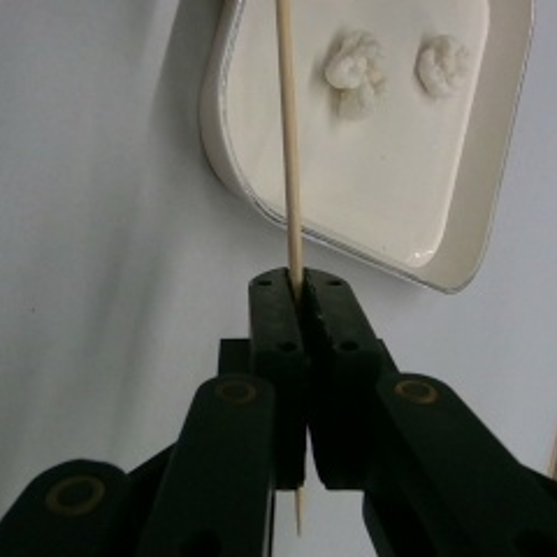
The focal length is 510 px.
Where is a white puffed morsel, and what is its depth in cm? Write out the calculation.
Position in the image: (353, 73)
Endpoints: (349, 34), (360, 117)
Size in pixels = sqrt((360 - 349)**2 + (117 - 34)**2) = 84 px
Actual size ~ 2.6 cm
Distance from the camera = focal length * actual size / size in pixels = 510 * 2.6 / 84 = 15.8 cm
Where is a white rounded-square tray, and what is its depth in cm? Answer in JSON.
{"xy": [402, 168], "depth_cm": 19.4}
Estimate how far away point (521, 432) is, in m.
0.327
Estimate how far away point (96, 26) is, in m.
0.113
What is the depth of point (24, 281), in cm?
10.8
